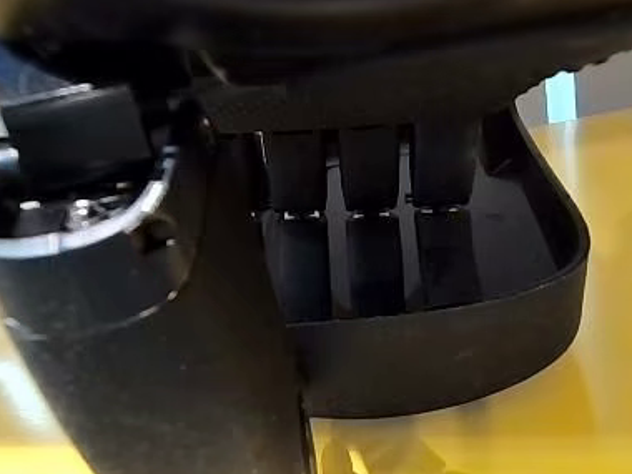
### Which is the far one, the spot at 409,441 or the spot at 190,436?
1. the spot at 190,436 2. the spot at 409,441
2

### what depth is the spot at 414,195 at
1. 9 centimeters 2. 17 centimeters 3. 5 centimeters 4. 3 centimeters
2

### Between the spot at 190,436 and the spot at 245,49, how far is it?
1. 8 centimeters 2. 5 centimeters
2

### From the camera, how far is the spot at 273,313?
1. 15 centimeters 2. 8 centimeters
2

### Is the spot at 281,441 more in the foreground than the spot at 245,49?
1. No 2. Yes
1

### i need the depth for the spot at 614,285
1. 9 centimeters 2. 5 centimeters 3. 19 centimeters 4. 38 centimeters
3

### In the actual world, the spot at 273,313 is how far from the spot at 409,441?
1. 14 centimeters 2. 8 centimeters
2

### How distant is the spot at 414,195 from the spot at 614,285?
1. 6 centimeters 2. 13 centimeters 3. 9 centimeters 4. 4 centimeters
3

